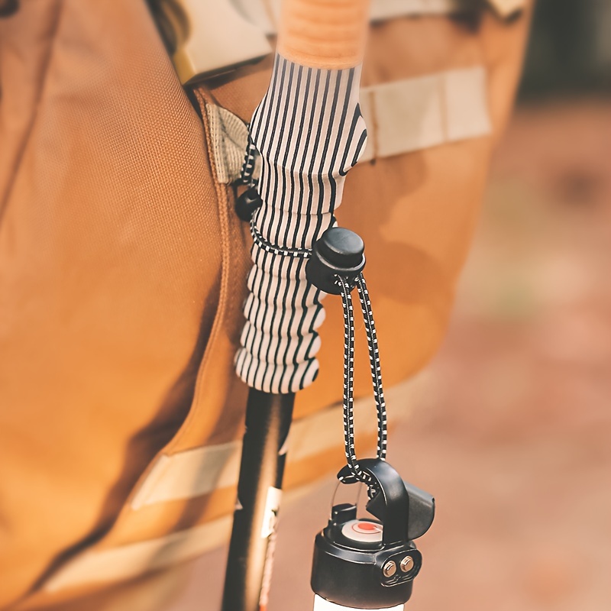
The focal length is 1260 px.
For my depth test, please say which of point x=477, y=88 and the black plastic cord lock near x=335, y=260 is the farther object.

point x=477, y=88

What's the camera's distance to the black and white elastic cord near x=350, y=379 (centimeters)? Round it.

53 cm

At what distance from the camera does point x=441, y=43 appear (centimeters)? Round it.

68 cm

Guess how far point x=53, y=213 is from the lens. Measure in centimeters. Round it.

56 cm

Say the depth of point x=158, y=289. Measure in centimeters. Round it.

57 cm

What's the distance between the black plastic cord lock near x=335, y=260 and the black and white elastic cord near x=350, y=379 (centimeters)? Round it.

5 cm

